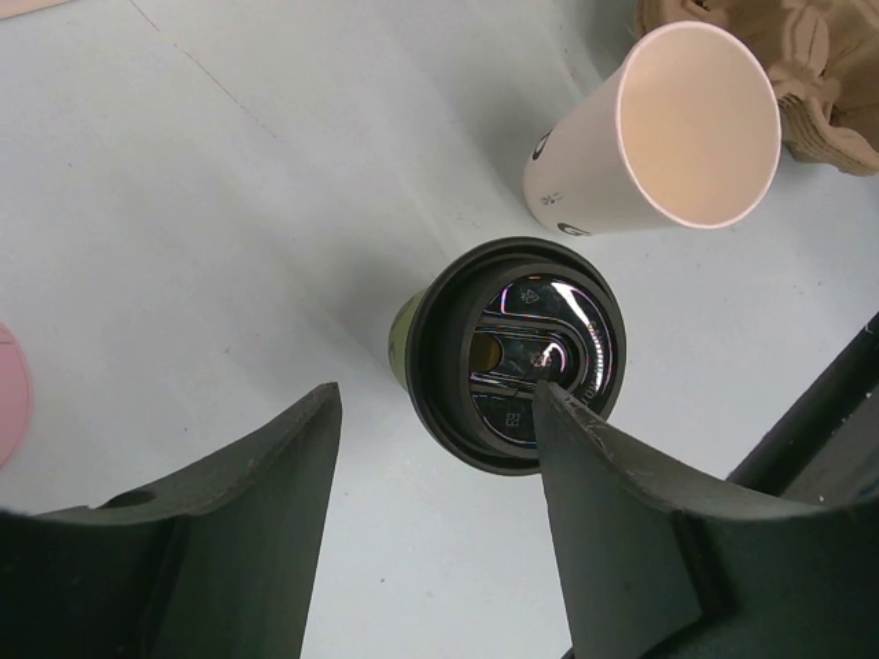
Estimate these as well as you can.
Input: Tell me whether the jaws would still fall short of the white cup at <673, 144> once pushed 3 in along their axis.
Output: yep
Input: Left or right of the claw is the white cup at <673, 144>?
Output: right
